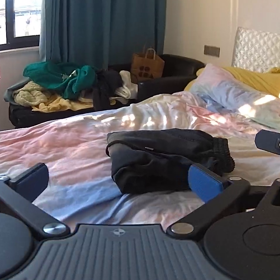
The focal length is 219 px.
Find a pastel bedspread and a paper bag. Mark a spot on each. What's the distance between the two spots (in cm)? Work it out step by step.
Pastel bedspread: at (47, 152), depth ~ 68.5 cm
Paper bag: at (146, 64), depth ~ 192.0 cm
Offset across the image ~ 74.2 cm
Depth offset = 192.0 - 68.5 = 123.5 cm
Total distance = sqrt(offset across the image**2 + depth offset**2) = sqrt(74.2**2 + 123.5**2) = 144.1 cm
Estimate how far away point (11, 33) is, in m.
1.676
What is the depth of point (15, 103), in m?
1.515
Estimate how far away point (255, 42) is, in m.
1.229
